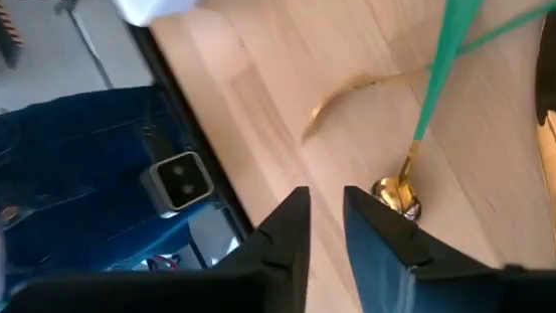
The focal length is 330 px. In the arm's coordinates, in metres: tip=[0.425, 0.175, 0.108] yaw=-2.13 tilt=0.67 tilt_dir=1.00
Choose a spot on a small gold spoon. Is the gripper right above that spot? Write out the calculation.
Small gold spoon: pixel (420, 123)
Where the gripper would land: (429, 127)
Offset right in the image ≈ -0.006 m
Offset up in the image ≈ 0.001 m
Image right, in the arm's axes = (cos(yaw), sin(yaw)) = (cos(-2.13), sin(-2.13)) = (-0.531, -0.848)
Image up, in the arm's axes = (-sin(yaw), cos(yaw)) = (0.848, -0.531)
Move = offset right · image right + offset up · image up = -0.006 · (-0.531, -0.848) + 0.001 · (0.848, -0.531) = (0.004, 0.005) m
New position = tip + move = (0.425, 0.175) + (0.004, 0.005) = (0.429, 0.180) m
Length of the move = √(0.004² + 0.005²) = 0.006 m
Lined up (within 0.02 m)? 0.006 < 0.02, so yes
